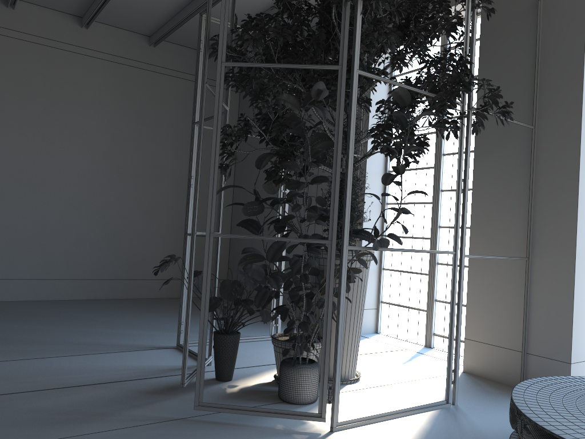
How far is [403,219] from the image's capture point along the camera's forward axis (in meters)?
6.33

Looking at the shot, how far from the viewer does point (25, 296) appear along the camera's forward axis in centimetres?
737

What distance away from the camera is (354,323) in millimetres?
4198

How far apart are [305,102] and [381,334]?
4.18m

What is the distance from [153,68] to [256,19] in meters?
4.88

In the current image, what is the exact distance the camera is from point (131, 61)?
8213mm

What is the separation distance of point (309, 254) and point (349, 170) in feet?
4.21

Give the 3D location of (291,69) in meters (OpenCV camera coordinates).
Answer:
(-0.01, -1.13, 3.82)

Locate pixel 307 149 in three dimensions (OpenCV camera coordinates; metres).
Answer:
(0.11, -0.51, 3.69)

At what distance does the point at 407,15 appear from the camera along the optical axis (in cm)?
431

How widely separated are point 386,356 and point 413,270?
1.29m

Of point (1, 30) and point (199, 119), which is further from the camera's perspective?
point (1, 30)

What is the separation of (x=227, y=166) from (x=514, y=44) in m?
2.87

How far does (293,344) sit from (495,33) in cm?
344

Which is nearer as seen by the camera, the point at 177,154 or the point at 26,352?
the point at 26,352

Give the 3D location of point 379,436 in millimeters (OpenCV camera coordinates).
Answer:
(531, 1321, 3087)

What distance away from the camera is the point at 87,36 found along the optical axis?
7.82 metres

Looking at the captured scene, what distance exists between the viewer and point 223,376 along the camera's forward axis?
401cm

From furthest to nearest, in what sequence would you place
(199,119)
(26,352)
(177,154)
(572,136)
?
(177,154)
(26,352)
(572,136)
(199,119)

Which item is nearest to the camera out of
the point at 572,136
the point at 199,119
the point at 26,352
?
the point at 199,119

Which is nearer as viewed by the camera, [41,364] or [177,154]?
[41,364]

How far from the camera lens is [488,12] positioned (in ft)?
13.0

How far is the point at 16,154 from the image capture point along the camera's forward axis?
7.29 meters
